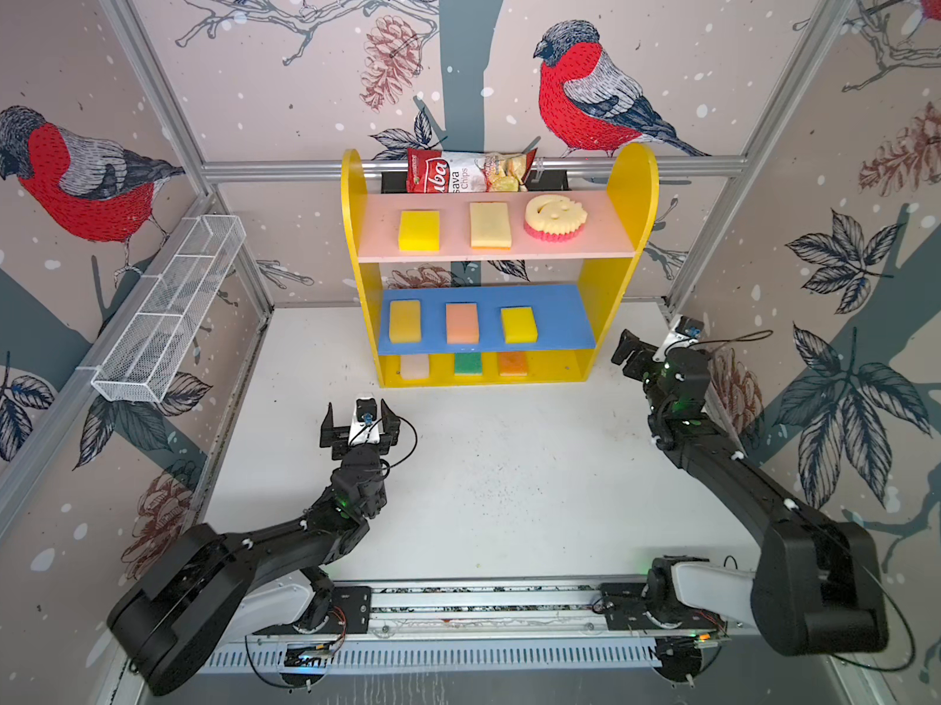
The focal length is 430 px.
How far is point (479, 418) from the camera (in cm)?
100.2
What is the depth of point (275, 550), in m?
0.51
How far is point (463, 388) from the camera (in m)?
1.05
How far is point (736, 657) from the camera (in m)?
0.71
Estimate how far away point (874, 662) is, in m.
0.70
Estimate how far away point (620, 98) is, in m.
0.87
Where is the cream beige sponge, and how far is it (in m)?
(489, 222), 0.782 m
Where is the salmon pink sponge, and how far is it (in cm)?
(461, 319), 97.1 cm
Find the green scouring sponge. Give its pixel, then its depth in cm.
(467, 363), 106.7 cm
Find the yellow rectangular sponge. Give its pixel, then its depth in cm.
(405, 316), 98.1 cm
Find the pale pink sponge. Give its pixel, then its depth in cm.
(414, 366), 104.8 cm
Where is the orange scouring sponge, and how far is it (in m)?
(511, 363), 1.062 m
